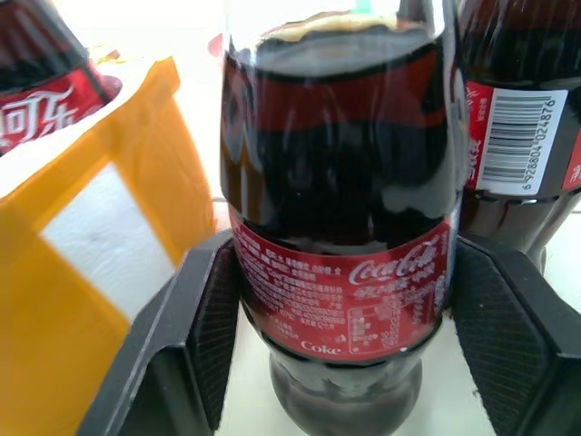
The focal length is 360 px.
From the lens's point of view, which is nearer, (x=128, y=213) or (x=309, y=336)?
(x=309, y=336)

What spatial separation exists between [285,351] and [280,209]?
0.035 m

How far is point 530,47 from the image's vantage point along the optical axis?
9.1cm

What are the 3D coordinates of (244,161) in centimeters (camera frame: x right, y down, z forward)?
(-0.7, -1.0, 6.4)

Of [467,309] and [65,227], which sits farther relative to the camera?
[65,227]

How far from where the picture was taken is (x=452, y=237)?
0.235ft

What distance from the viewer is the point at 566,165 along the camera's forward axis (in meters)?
0.105

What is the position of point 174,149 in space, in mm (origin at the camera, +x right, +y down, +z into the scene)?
(-50, -30, 159)

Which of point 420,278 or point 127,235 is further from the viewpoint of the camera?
point 127,235

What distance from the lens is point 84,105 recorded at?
5.32 inches

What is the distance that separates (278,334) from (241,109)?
0.047 meters

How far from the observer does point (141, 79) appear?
13.8 cm

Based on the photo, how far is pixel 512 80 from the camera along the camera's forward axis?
95mm

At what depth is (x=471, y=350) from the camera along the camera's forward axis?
0.076m

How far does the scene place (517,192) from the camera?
0.111 meters

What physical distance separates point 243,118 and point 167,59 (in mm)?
109
